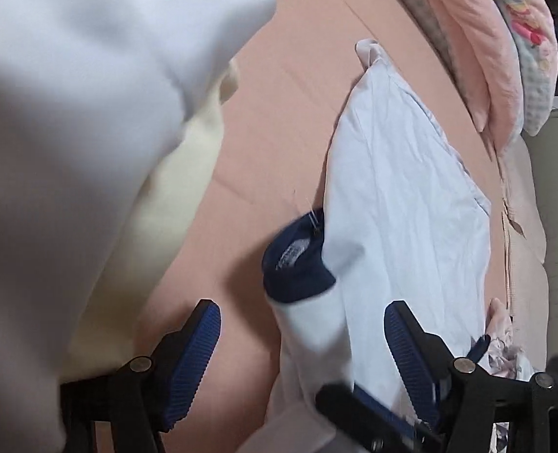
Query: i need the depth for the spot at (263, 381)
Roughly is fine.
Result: 0.15 metres
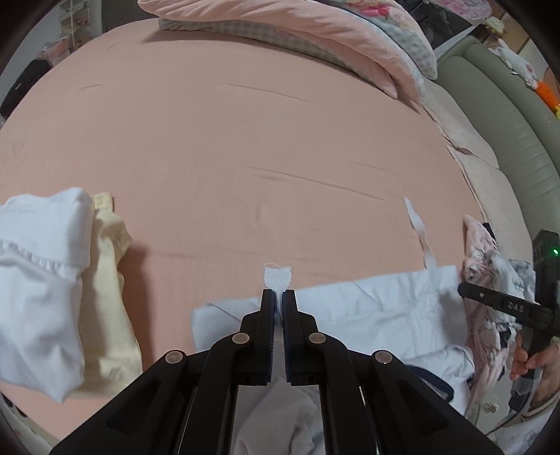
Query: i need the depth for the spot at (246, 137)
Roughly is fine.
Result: 0.23 metres
